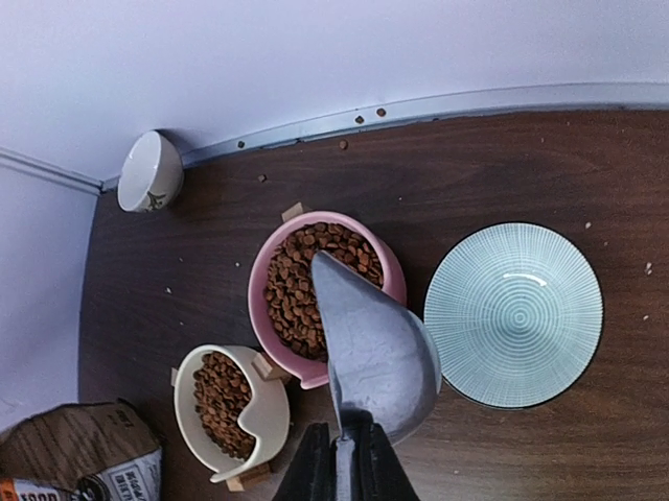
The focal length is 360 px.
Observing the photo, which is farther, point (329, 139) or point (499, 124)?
point (329, 139)

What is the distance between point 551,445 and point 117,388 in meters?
0.607

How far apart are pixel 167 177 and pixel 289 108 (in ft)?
0.620

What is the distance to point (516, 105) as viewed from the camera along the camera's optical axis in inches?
10.52

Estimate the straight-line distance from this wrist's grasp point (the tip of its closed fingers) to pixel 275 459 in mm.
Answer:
280

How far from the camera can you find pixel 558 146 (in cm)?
24.1

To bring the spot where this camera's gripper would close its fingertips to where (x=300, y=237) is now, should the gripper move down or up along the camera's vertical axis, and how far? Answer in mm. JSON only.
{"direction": "up", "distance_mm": 63}

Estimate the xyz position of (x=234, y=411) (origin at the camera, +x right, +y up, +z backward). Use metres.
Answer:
(-0.095, -0.147, -0.287)

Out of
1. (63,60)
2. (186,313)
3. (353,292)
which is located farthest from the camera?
(186,313)

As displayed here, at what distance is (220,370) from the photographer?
0.303 m

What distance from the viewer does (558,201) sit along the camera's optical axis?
23.5 cm

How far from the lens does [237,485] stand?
0.899ft

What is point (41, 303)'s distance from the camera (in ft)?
1.817

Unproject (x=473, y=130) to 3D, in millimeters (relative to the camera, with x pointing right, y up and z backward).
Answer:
(115, 101, -281)

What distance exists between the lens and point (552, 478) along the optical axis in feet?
0.634

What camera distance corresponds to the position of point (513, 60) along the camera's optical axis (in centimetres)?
23.6

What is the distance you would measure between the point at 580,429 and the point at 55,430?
0.553m

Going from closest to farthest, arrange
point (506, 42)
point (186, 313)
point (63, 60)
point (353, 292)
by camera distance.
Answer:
point (353, 292)
point (506, 42)
point (63, 60)
point (186, 313)

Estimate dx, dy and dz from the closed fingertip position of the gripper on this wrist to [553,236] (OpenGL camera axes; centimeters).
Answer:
(12.4, 6.2, -9.1)

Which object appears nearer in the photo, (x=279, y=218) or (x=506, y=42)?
(x=506, y=42)

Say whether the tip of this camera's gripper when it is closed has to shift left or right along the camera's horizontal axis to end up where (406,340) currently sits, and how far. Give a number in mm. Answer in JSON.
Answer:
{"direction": "right", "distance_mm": 18}

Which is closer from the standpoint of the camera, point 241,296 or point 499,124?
point 499,124

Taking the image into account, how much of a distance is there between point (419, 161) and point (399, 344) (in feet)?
0.757

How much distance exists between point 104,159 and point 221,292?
0.399 metres

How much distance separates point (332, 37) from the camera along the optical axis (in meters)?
0.248

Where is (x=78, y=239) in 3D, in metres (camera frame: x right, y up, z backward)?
(-0.571, 0.019, -0.631)

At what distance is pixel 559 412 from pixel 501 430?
0.046m
